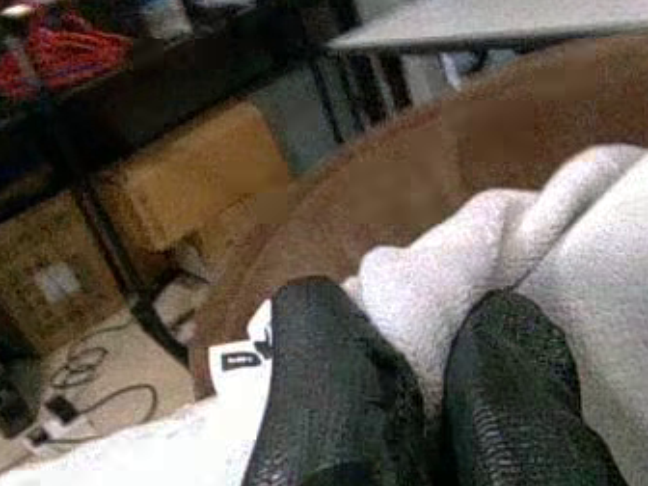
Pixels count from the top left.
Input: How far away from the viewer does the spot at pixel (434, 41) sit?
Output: 98.8 cm.
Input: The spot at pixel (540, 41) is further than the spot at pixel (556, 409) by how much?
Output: 79.6 cm.
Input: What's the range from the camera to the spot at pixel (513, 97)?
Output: 76.2 cm.
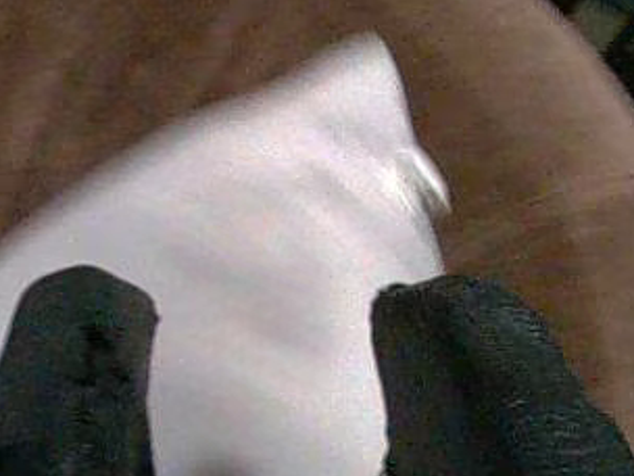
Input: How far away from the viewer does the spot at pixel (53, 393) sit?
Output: 6.8 cm.
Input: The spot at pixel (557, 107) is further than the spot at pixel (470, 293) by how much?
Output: 28.5 cm.
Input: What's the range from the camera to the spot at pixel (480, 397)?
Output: 7.3 cm.
